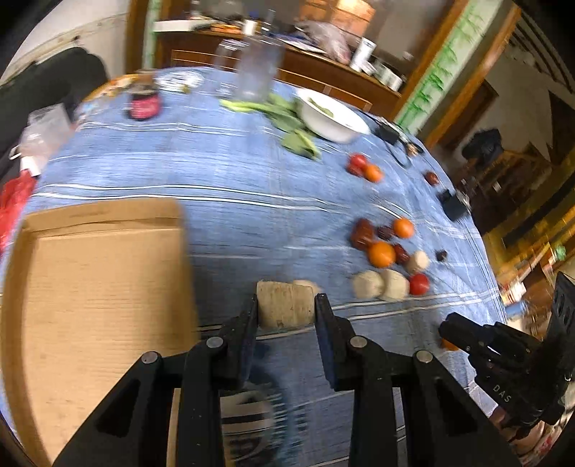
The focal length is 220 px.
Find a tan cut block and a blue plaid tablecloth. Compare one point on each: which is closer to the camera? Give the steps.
Tan cut block: pixel (286, 304), depth ≈ 10.6 cm
Blue plaid tablecloth: pixel (252, 187), depth ≈ 26.0 cm
Depths: 10.6 < 26.0
Closer to the camera: tan cut block
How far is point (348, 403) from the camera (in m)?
0.160
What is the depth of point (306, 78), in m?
0.726
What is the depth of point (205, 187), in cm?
23.8
